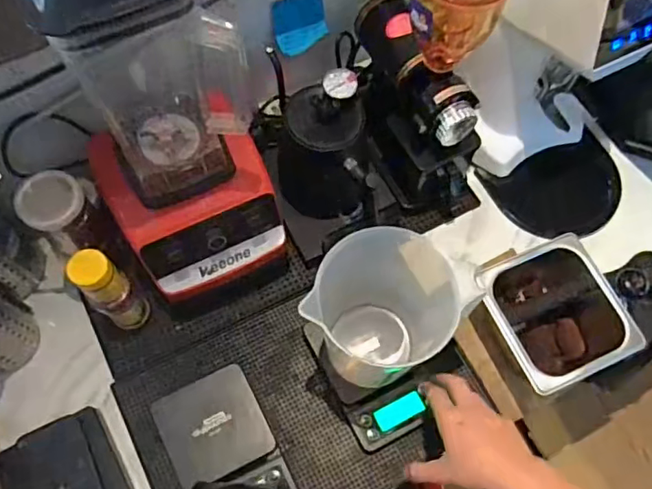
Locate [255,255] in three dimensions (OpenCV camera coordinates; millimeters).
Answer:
(-90, 18, 710)

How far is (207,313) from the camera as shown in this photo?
2.496 feet

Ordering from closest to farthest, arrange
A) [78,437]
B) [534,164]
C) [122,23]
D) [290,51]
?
[122,23] < [78,437] < [290,51] < [534,164]

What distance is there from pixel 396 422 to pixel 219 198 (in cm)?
36.1

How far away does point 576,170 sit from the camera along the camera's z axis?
0.873m

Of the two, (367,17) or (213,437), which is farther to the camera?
(367,17)

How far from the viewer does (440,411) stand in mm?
577

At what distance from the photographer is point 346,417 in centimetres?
69.7

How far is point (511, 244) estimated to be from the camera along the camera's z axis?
32.41 inches

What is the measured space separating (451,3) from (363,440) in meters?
0.523

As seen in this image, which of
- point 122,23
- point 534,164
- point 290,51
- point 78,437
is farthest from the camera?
point 534,164

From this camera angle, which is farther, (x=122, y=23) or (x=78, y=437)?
(x=78, y=437)

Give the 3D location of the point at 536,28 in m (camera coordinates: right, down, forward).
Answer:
(0.256, -0.258, 0.673)

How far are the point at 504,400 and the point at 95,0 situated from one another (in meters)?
0.646

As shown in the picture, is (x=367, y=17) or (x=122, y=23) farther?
(x=367, y=17)

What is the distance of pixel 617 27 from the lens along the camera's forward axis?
62.3 centimetres

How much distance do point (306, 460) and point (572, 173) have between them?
0.610 metres

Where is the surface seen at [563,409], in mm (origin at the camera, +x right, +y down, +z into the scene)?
(628, 438, 1369)

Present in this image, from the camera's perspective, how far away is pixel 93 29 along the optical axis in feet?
1.460

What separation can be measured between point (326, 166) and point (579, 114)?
0.419 metres

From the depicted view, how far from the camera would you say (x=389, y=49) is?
2.548 feet

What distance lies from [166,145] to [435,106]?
0.326m

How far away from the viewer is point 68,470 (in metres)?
0.656
